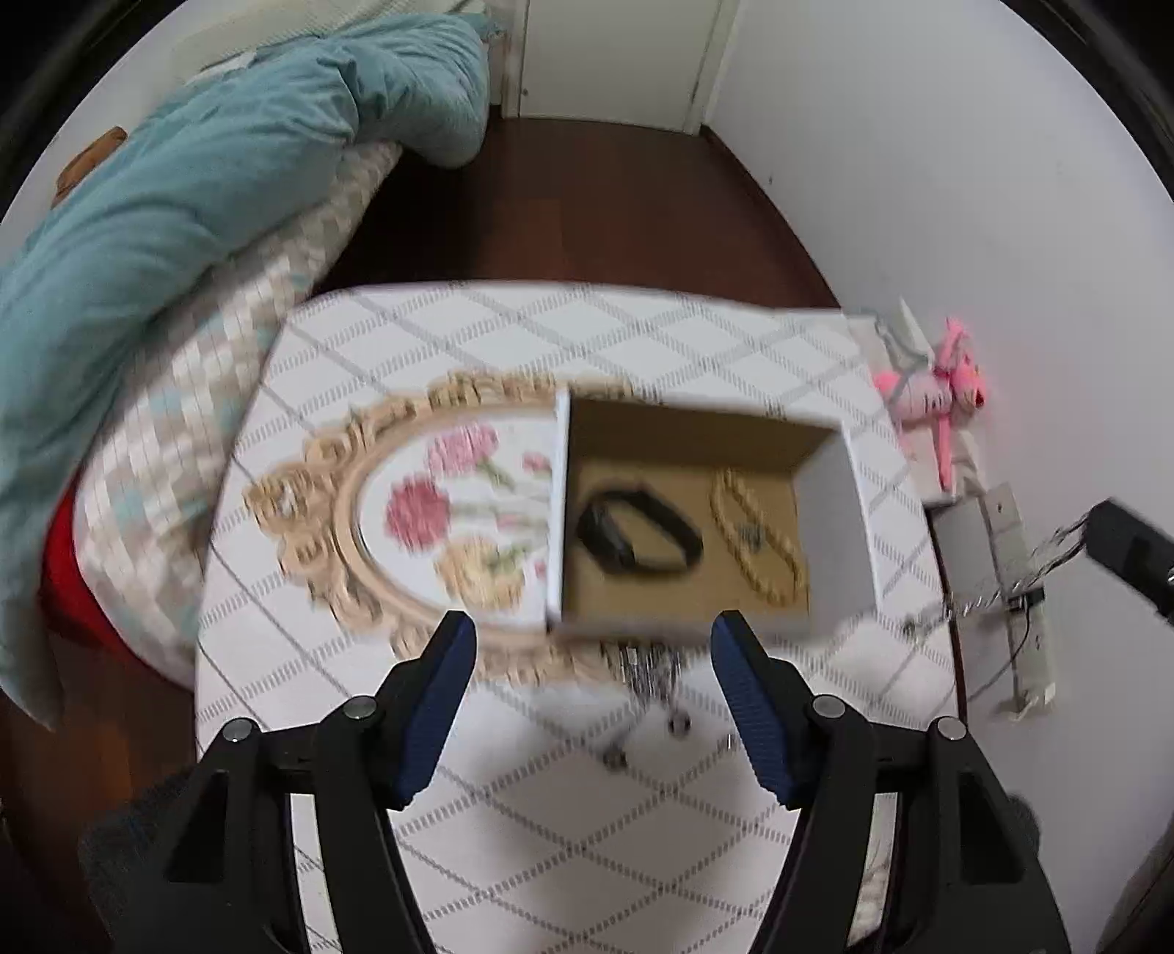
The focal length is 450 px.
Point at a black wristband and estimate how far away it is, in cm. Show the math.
Position in the image: (596, 528)
Endpoints: (576, 531), (697, 531)
Apparent span = 697 - 576 = 121 px
Actual span: about 7.5 cm
Depth = focal length * actual span / apparent span = 450 * 7.5 / 121 = 27.9 cm
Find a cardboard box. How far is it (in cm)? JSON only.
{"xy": [797, 465], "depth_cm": 29.5}
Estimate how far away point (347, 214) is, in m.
0.434
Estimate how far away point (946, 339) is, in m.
0.608
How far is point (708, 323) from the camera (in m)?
0.370
